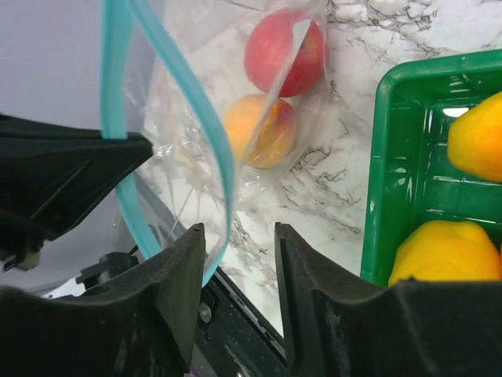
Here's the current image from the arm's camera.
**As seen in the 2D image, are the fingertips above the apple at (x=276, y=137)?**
no

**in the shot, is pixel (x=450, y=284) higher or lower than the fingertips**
lower

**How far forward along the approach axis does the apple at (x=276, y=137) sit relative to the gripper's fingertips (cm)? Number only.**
15.1

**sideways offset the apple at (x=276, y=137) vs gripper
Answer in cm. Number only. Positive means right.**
2.9

